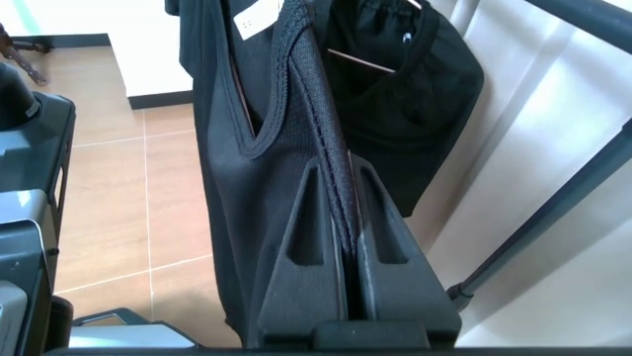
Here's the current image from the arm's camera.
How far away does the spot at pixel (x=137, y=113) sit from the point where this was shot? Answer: 184.6 cm
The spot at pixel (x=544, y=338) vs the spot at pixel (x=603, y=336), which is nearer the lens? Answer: The spot at pixel (x=603, y=336)
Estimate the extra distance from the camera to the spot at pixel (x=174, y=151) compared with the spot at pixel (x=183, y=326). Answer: 55.4 cm
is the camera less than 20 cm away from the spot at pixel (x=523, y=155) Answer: No
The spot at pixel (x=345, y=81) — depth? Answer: 60.0 cm
